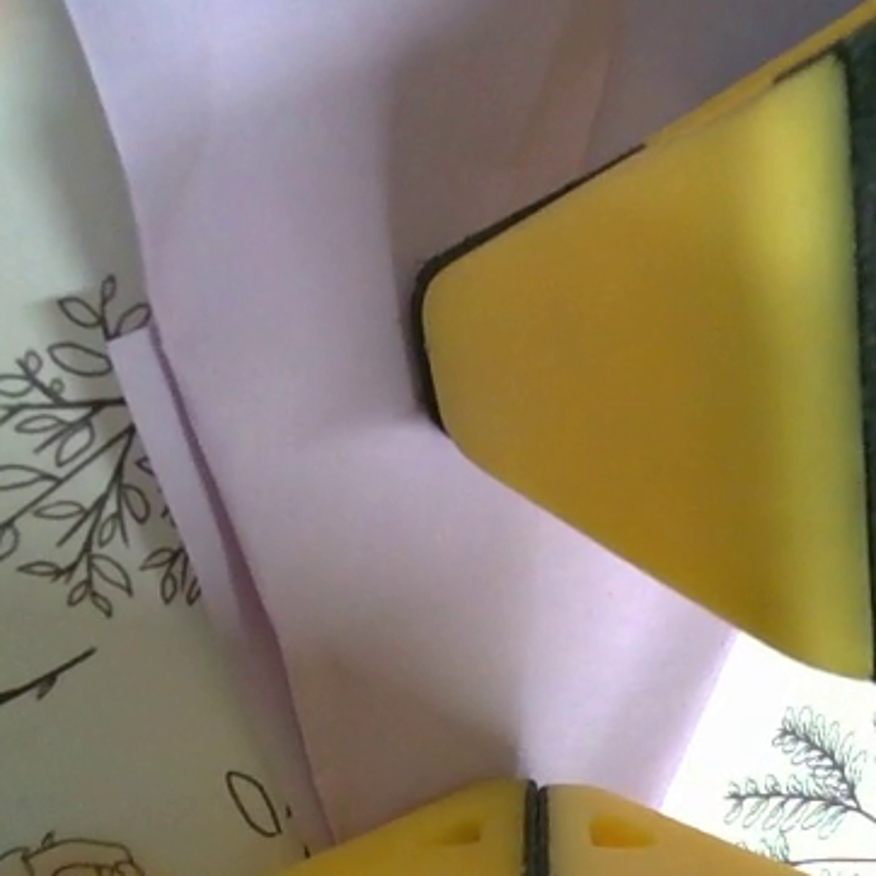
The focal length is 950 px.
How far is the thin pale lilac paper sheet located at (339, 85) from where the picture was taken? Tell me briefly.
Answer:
Roughly 2.9 inches.
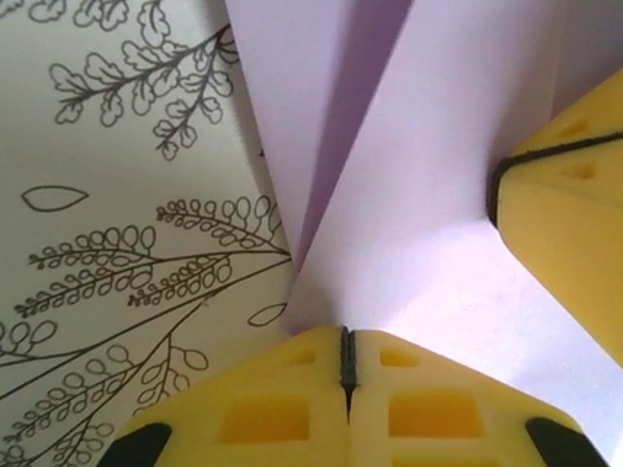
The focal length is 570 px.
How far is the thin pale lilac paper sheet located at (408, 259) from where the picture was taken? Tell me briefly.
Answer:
Roughly 3.8 inches.
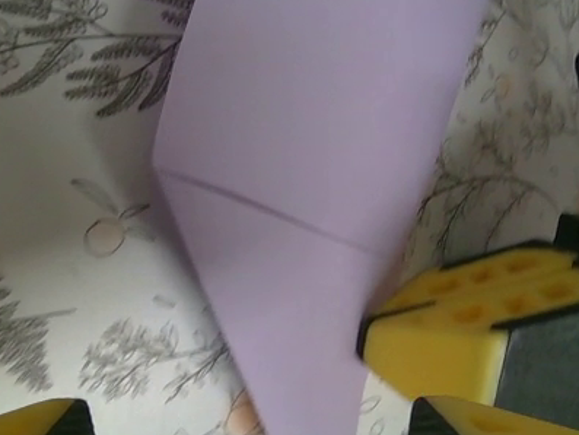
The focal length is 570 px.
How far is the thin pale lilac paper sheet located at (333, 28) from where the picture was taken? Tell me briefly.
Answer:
Roughly 5.8 inches.
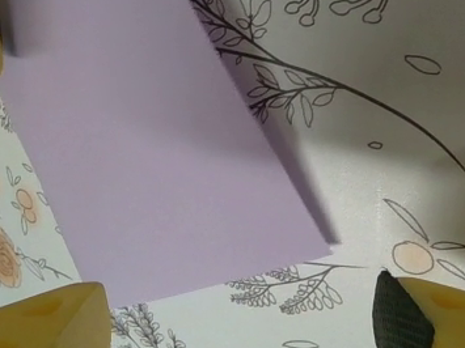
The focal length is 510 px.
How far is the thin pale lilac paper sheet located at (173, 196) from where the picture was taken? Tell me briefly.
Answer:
Roughly 5.6 inches.
